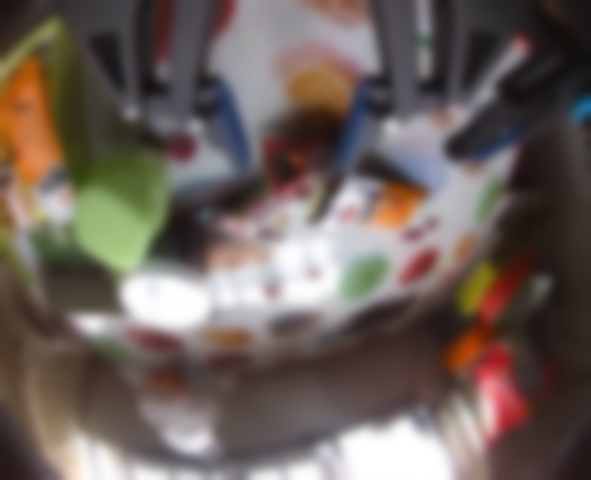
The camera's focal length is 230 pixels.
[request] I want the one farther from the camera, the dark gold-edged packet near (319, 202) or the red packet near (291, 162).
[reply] Of the dark gold-edged packet near (319, 202) and the red packet near (291, 162), the more distant from the viewpoint is the dark gold-edged packet.
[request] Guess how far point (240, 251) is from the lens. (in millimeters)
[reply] Point (240, 251) is at a depth of 203 millimeters.
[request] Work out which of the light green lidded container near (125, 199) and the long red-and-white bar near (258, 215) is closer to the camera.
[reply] Between the long red-and-white bar near (258, 215) and the light green lidded container near (125, 199), the nearer to the camera turns out to be the light green lidded container.
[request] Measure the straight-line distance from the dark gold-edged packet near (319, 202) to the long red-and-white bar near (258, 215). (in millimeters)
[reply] The long red-and-white bar near (258, 215) lies at a distance from the dark gold-edged packet near (319, 202) of about 51 millimeters.
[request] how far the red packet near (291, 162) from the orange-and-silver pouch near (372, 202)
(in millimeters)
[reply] Measured in 3D, the distance from the red packet near (291, 162) to the orange-and-silver pouch near (372, 202) is 82 millimeters.
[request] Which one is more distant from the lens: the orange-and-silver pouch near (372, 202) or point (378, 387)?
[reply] Comparing how far the orange-and-silver pouch near (372, 202) and point (378, 387) are from the camera, the farther is point (378, 387).
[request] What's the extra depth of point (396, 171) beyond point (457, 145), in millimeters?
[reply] Taking point (457, 145) as the reference, point (396, 171) is farther away by 79 millimeters.
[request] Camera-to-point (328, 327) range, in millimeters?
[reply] In camera coordinates, point (328, 327) has a depth of 378 millimeters.
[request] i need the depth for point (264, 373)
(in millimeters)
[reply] Looking through the camera, point (264, 373) is about 476 millimeters away.
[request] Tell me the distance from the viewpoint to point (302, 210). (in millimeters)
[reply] The distance between the lens and point (302, 210) is 194 millimeters.
